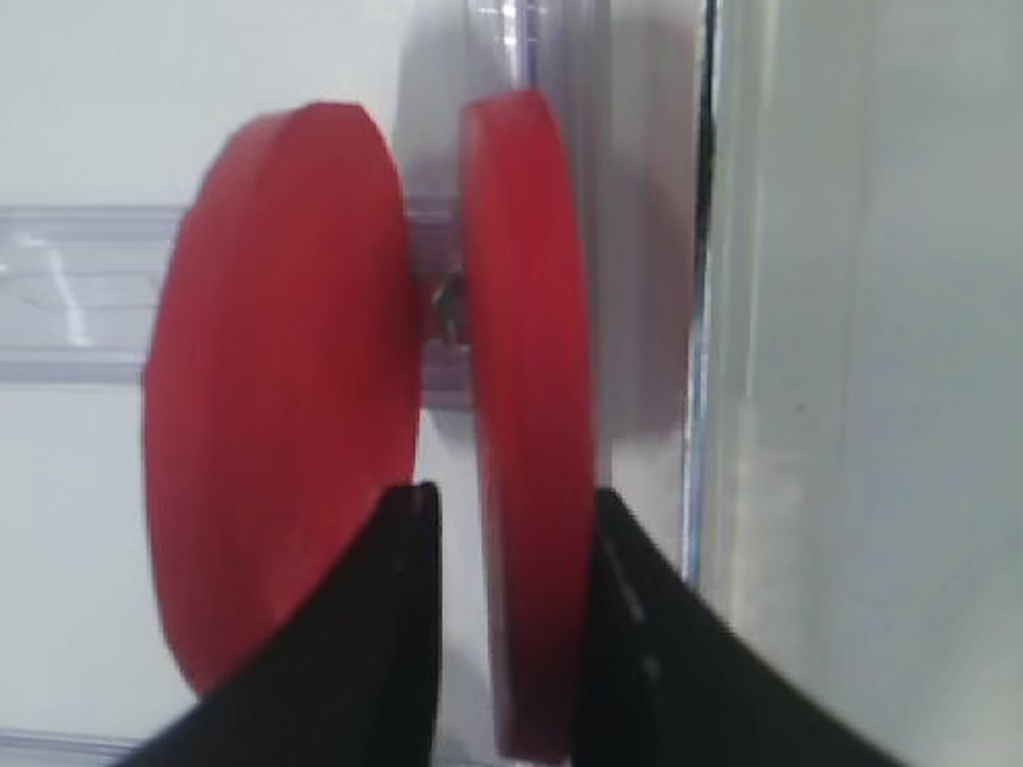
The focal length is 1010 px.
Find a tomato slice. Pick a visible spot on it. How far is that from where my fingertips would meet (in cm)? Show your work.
Where the fingertips would meet: pixel (505, 526), depth ≈ 12.1 cm
Tomato slice: pixel (525, 300), depth ≈ 9.2 cm
Ahead = object depth − fingertip depth = 9.2 − 12.1 = -2.9 cm
Right of the fingertips ≈ 0.2 cm
Down from the fingertips ≈ -2.7 cm
Distance = √(ahead² + right² + down²) = √((-2.9)² + 0.2² + (-2.7)²) = 4.0 cm
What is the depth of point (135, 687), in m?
0.225
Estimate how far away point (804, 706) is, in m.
0.074
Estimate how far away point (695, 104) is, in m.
0.158
